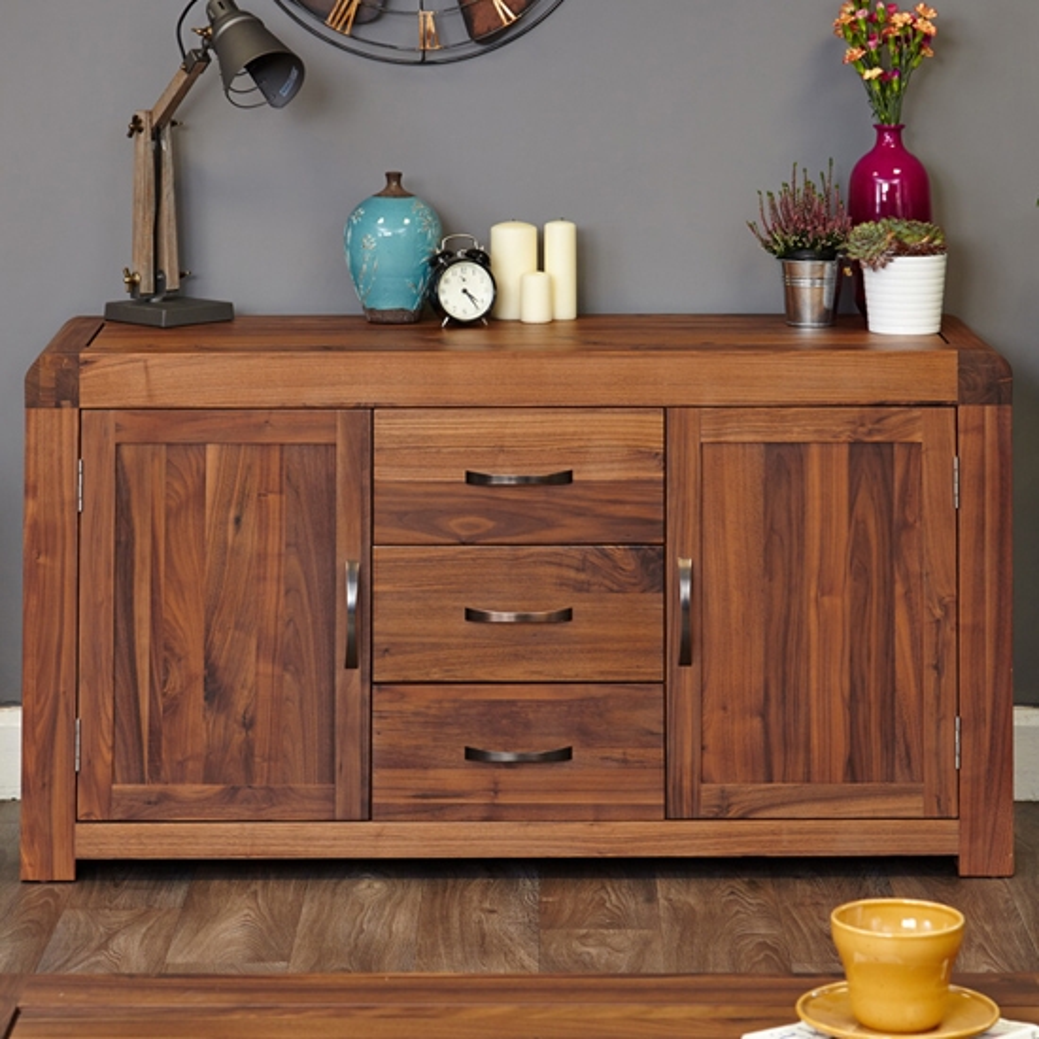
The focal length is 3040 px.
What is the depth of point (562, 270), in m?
5.368
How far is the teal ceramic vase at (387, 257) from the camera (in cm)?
522.0
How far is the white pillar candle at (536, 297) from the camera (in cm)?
531.1
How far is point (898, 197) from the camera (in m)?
5.267
